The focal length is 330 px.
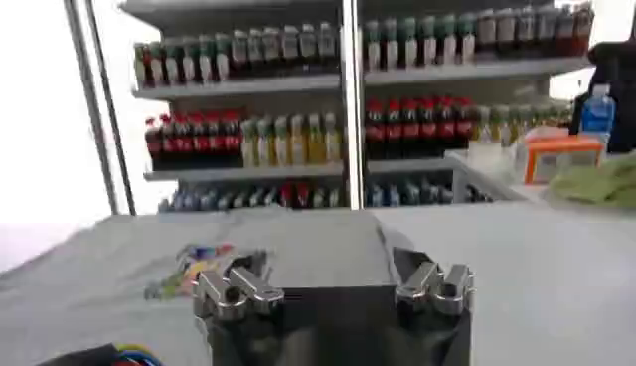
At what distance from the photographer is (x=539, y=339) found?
26.5 centimetres

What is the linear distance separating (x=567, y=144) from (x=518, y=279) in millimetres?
421

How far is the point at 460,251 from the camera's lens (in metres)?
0.399

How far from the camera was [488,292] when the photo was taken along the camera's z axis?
321mm

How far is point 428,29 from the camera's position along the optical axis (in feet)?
3.480

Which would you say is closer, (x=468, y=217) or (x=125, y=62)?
(x=468, y=217)

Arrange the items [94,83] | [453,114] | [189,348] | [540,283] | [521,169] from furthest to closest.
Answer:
[94,83], [453,114], [521,169], [540,283], [189,348]

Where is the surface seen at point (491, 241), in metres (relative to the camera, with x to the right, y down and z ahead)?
(0.216, 0.066, 0.418)

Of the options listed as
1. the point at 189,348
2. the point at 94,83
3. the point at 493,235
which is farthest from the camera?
the point at 94,83

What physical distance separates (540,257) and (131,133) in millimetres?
1535

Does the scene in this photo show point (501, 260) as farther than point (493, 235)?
No

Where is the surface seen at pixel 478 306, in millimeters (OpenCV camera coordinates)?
(146, 109, 304)

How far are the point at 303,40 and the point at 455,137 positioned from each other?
23.64 inches

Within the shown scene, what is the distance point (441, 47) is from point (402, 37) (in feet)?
0.429

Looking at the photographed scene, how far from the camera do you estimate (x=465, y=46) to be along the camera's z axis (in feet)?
3.544

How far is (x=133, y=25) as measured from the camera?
4.317 ft

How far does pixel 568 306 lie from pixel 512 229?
0.161 meters

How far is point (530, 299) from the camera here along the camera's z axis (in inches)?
12.14

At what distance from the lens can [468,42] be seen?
1072 mm

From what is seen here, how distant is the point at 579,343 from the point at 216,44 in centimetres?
122.3

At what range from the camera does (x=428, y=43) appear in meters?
1.072

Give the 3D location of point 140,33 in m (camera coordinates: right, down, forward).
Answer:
(-0.726, -0.624, 1.306)
